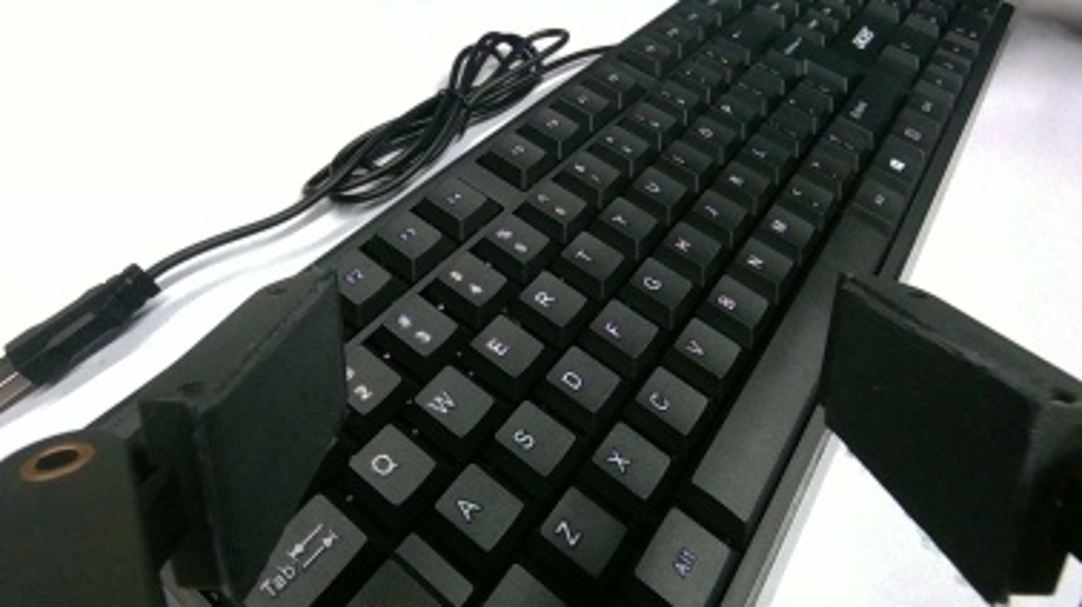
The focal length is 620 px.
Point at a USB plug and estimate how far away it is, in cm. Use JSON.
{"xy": [55, 342], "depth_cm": 15.0}
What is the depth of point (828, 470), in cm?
15.9
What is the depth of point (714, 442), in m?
0.14
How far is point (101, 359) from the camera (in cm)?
15.8
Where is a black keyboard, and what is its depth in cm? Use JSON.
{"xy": [585, 290], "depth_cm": 16.8}
